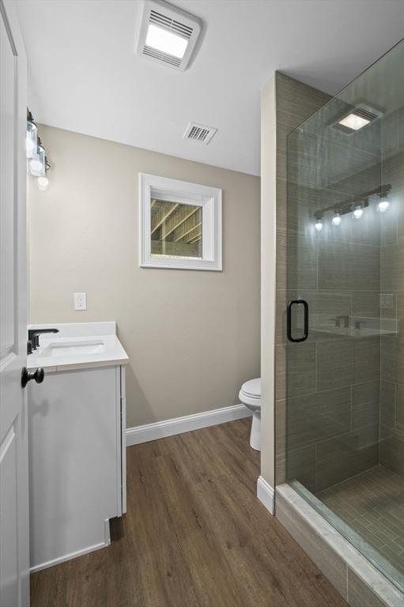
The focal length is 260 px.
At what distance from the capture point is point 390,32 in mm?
1244

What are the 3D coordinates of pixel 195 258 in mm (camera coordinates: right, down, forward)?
(-59, -418, 2412)

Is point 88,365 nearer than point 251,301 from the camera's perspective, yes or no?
Yes

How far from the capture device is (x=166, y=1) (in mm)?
1091

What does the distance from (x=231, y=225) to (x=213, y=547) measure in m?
2.29

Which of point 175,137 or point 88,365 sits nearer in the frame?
point 88,365

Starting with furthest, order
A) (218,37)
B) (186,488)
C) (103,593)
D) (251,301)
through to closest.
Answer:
(251,301)
(186,488)
(218,37)
(103,593)

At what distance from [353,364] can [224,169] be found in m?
1.98

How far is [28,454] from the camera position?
1077 mm

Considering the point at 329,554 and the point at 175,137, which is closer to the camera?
the point at 329,554

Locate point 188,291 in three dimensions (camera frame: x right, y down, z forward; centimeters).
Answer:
(-12, -11, 231)

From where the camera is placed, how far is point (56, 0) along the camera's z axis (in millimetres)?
1091

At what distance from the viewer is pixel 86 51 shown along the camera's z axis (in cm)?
132

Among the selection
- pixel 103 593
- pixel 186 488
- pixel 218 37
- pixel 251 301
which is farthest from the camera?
pixel 251 301

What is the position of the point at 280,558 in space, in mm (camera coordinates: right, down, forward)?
(359, 1169, 1183)

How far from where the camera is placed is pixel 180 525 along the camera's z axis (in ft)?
4.46

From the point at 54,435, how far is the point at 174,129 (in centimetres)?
206

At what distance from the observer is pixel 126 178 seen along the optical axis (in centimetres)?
207

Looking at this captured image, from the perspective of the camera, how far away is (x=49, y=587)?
1068 millimetres

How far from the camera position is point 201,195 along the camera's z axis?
2.36 meters

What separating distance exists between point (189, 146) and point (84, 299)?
4.88 ft

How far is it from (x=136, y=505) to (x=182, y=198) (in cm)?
232

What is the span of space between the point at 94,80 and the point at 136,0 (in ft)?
1.71
